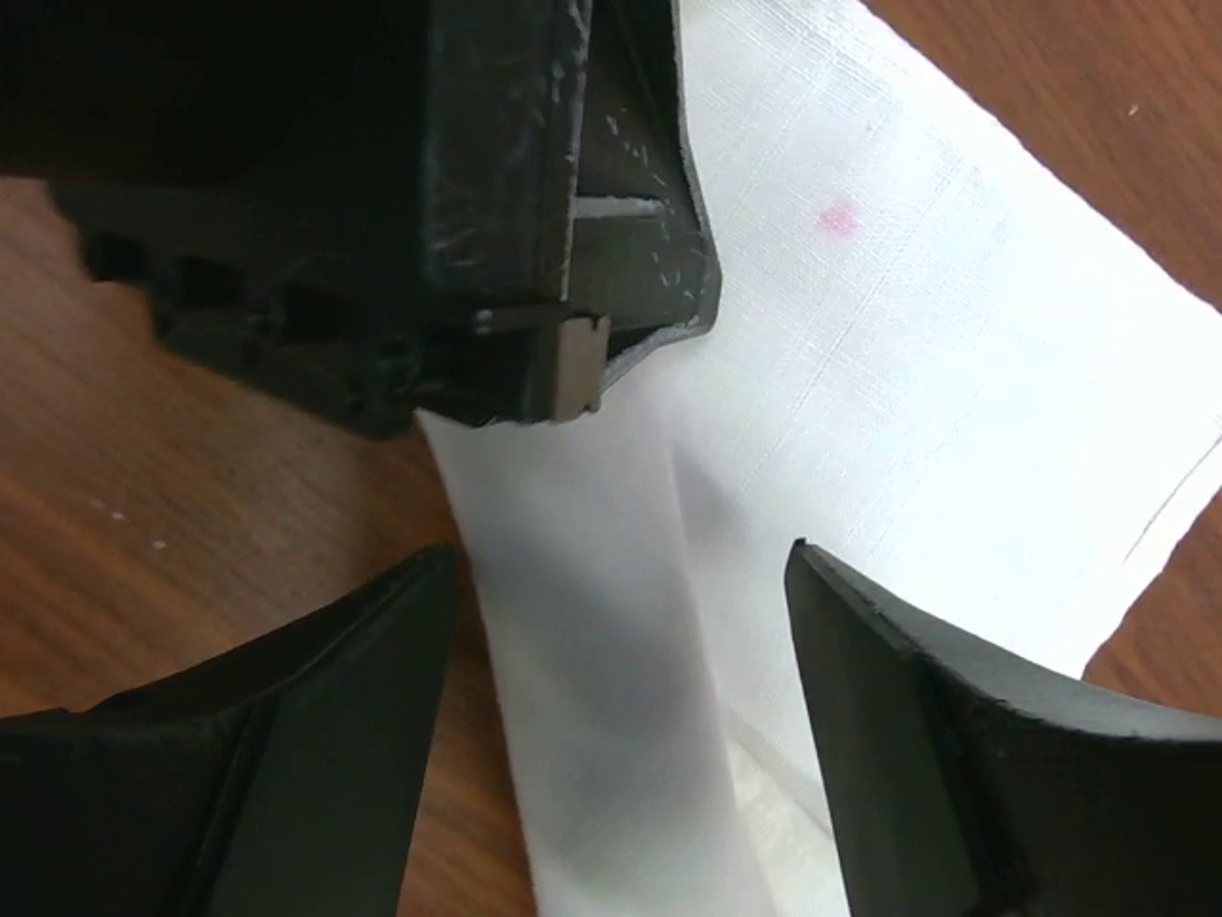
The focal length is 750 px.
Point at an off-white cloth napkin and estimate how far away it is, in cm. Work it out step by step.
Position in the image: (951, 386)
Edges: (519, 795), (1025, 153)
Span in the image = sqrt((1025 - 519)^2 + (795 - 153)^2) = 817 px
True span: about 19.2 cm
Distance = focal length * true span / span in the image = 750 * 19.2 / 817 = 17.6 cm
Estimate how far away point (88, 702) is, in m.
0.16
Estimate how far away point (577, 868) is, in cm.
19.0
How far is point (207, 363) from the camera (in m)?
0.09
